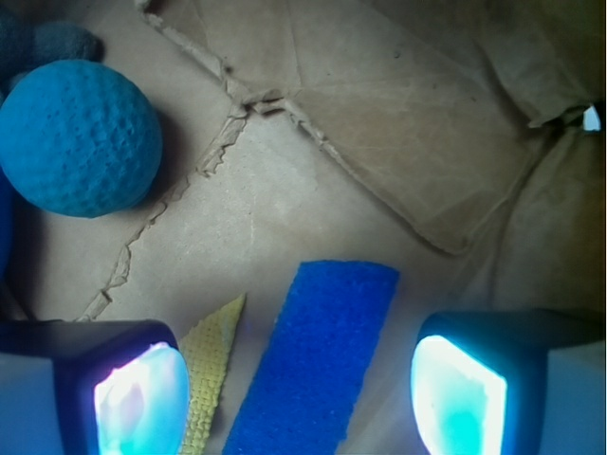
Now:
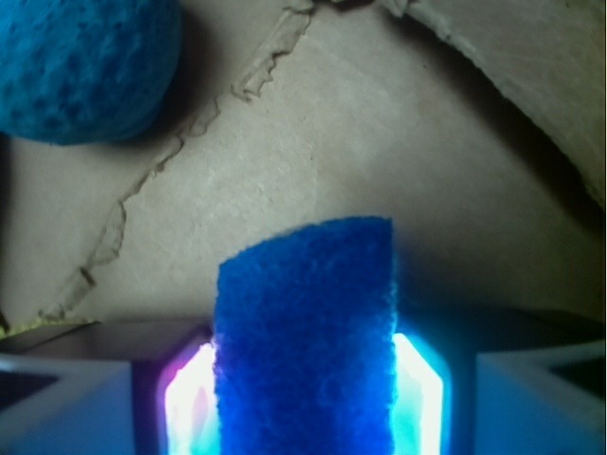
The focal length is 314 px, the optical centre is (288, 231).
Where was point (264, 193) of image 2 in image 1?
[220, 237]
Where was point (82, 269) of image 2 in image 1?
[102, 291]
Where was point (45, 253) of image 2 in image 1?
[74, 281]
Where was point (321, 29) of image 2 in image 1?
[253, 128]
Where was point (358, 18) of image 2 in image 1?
[277, 119]
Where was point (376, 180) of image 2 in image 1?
[291, 226]
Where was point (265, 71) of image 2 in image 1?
[217, 157]
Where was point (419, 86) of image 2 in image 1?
[317, 164]
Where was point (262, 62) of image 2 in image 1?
[215, 151]
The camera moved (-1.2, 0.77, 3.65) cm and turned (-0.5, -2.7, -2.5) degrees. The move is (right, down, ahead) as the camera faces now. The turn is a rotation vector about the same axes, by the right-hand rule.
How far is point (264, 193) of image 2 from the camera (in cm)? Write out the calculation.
Same point in image 1: (220, 237)
Lens distortion: small
Without the rotation = (220, 237) rotated by (0.5, 2.7, 2.5) degrees = (235, 232)
Disparity in y = 232 - 193 = 39 px
Pixels from centre = 232 - 231 = 1 px
Depth = (focal length · move down - pixels from centre · move ahead) / disparity = (314 · 0.77 - 1 · 3.65) / 39 = (241.78 - 3.65) / 39 = 238.13 / 39 = 6.1 cm
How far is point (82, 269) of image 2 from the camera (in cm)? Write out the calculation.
Same point in image 1: (102, 291)
Lens distortion: too large to triangulate
Depth by eye ≈ 6.7 cm
